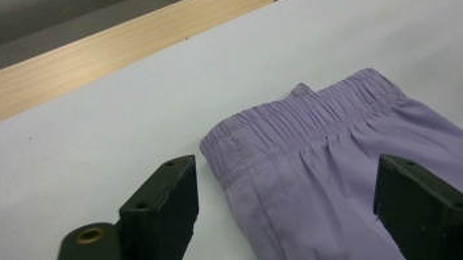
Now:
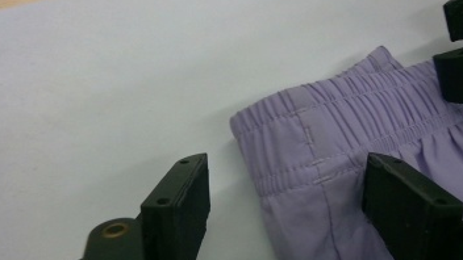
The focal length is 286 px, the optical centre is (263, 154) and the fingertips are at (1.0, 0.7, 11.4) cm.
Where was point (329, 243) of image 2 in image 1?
[261, 210]
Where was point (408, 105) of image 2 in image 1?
[316, 116]
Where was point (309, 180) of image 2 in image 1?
[243, 173]
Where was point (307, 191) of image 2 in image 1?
[242, 180]
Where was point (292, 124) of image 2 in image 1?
[228, 140]
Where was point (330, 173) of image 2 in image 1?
[254, 166]
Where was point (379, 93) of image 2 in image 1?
[292, 111]
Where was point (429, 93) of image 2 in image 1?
[332, 106]
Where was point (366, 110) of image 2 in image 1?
[281, 123]
